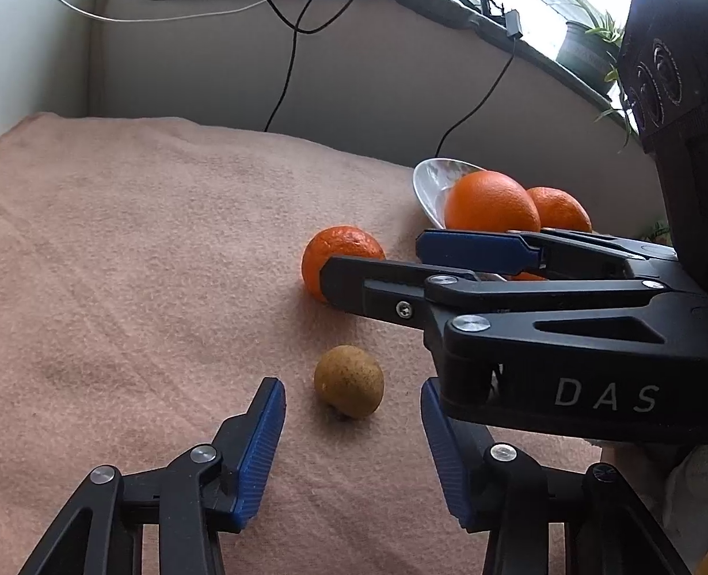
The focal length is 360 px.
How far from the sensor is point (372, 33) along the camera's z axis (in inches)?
13.31

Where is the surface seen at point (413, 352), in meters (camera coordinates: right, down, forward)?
(0.030, 0.033, 0.175)

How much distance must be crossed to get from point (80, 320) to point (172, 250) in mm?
63

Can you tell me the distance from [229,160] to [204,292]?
0.127 m

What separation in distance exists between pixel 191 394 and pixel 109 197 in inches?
5.60

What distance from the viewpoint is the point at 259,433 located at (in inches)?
3.56

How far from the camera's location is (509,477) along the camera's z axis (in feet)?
0.210

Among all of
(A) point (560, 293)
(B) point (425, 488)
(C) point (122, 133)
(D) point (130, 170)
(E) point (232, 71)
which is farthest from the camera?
(E) point (232, 71)

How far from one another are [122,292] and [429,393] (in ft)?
0.458

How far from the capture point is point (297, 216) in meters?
0.218

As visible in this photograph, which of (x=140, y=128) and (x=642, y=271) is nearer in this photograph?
(x=642, y=271)

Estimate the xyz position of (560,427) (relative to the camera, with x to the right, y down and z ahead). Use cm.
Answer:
(3.9, 2.6, 5.5)

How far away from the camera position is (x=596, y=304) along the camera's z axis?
69 millimetres

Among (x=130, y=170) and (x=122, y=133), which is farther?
(x=122, y=133)

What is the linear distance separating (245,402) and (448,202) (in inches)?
7.03

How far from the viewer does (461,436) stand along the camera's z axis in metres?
0.081

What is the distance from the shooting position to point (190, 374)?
0.128 m

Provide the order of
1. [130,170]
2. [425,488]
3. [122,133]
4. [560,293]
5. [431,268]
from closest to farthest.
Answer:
[560,293], [431,268], [425,488], [130,170], [122,133]

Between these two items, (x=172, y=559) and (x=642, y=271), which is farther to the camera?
(x=642, y=271)

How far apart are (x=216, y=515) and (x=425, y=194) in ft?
0.773

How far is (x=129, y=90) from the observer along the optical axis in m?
0.331

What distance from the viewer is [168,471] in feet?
0.224

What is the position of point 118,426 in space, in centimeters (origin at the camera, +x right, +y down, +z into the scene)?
(-8.6, 5.0, 10.1)
